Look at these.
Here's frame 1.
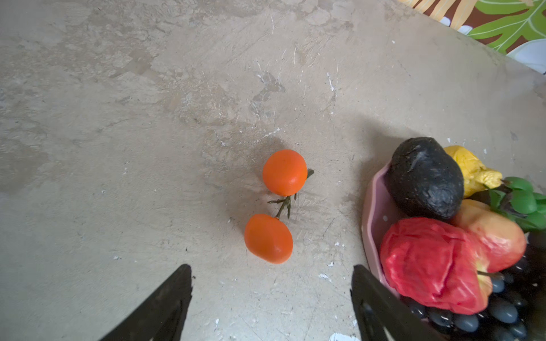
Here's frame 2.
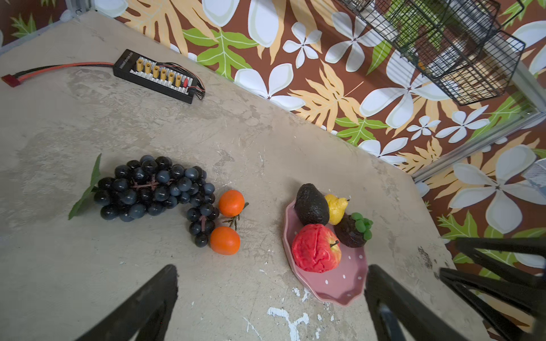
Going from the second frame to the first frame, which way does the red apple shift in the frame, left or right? Right
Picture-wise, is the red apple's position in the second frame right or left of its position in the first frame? Left
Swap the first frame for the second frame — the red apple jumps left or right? Left
